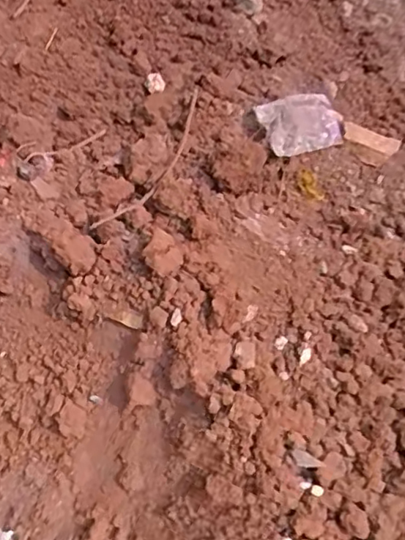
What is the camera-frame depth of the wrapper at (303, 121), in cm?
77.9
